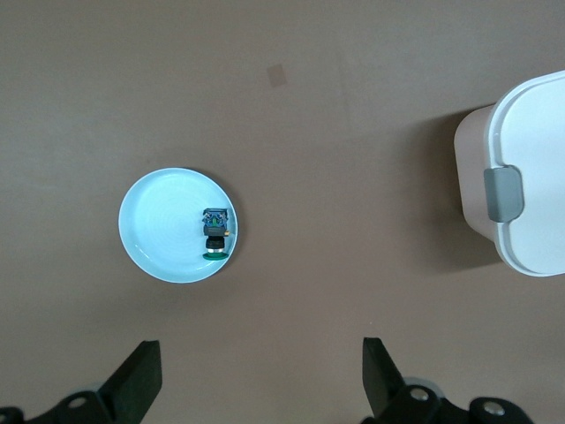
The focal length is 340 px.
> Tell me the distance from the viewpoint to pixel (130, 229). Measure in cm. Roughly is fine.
54 cm
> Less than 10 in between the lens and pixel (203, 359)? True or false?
False
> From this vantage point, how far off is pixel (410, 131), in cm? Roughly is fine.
52 cm
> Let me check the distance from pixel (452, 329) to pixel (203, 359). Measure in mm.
438 mm
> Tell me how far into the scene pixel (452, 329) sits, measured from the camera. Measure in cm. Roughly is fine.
59 cm
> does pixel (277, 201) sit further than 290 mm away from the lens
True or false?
True
